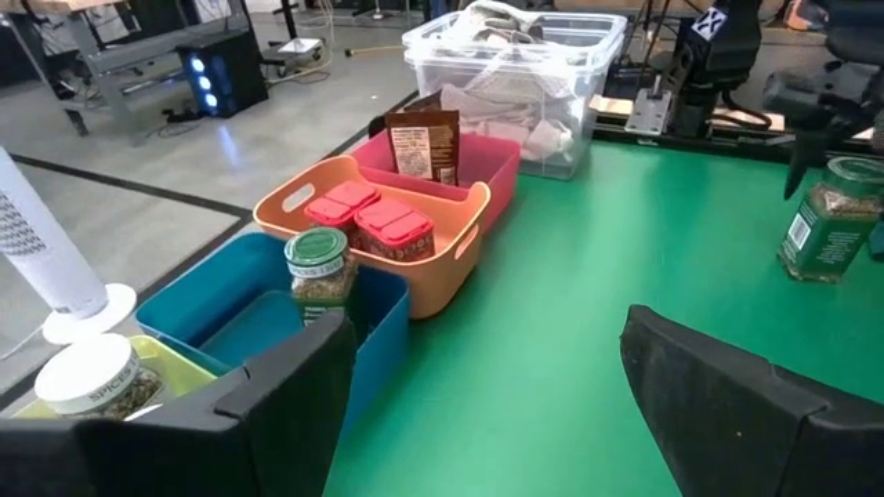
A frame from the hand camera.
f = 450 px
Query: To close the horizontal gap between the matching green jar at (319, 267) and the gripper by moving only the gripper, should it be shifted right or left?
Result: Left
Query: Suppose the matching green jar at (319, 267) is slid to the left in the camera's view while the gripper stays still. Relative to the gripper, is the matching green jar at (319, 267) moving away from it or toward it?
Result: Away from it
